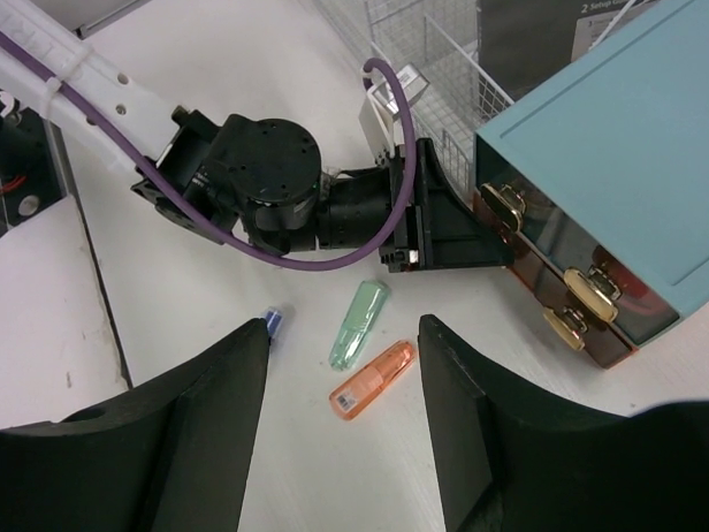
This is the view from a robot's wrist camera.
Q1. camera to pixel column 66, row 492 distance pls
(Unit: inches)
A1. Approximately 2.1 in.

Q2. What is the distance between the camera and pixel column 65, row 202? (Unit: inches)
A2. Estimated at 22.2 in.

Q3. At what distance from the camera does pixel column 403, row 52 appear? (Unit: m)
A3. Pixel column 403, row 52 sits about 0.542 m away.

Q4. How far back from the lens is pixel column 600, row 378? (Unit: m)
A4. Pixel column 600, row 378 sits about 0.355 m away.

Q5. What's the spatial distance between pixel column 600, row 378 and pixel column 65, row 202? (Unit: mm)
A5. I'd say 615 mm.

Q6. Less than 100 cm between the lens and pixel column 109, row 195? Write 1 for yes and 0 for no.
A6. 1

